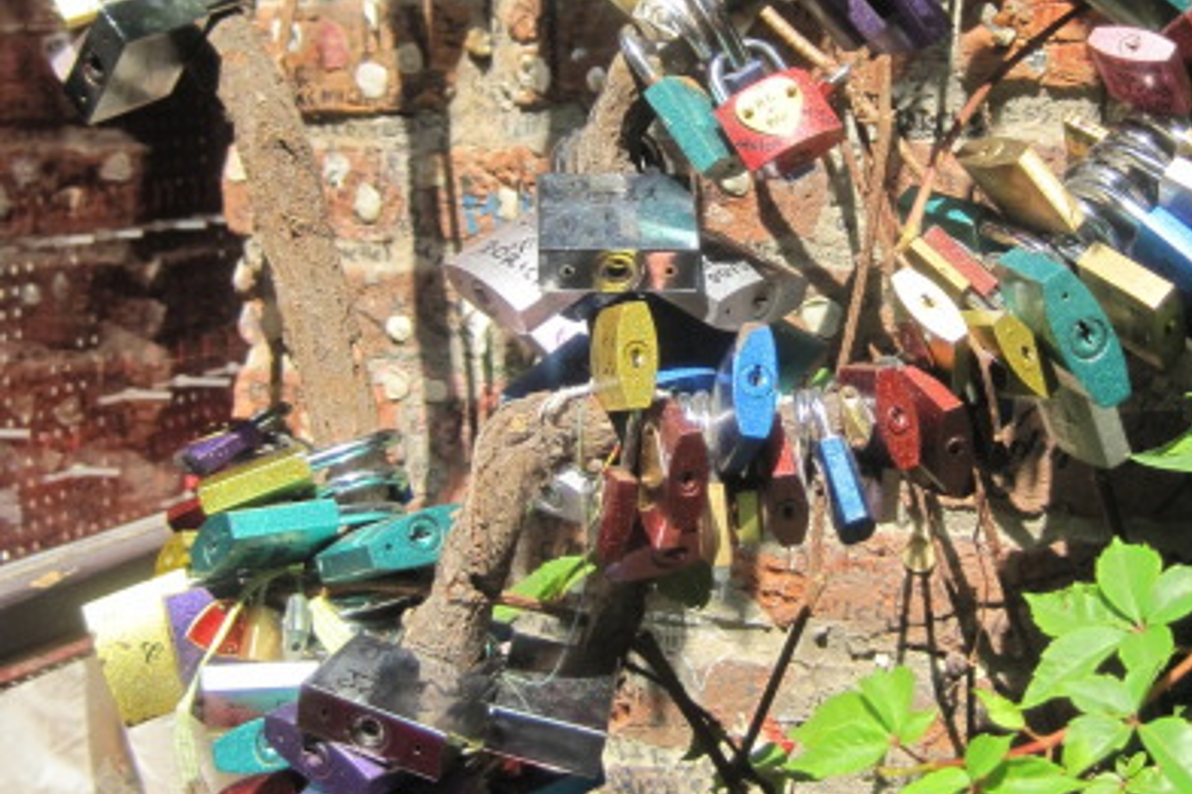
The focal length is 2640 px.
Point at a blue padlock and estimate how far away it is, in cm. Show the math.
Position in the image: (834, 470)
Endpoints: (804, 390), (865, 539)
Span in pixels = √((865 - 804)² + (539 - 390)²) = 161 px
Actual span ≈ 4.5 cm
Depth = focal length × actual span / span in pixels = 2640 × 4.5 / 161 = 73.8 cm
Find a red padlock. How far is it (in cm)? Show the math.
Position in the image: (773, 111)
Endpoints: (716, 56), (819, 156)
Span in pixels = √((819 - 716)² + (156 - 56)²) = 144 px
Actual span ≈ 4.1 cm
Depth = focal length × actual span / span in pixels = 2640 × 4.1 / 144 = 75.2 cm
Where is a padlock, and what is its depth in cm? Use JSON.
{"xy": [1169, 250], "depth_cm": 74.6}
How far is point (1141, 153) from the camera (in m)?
0.768
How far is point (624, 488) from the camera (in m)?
0.709
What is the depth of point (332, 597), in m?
0.790
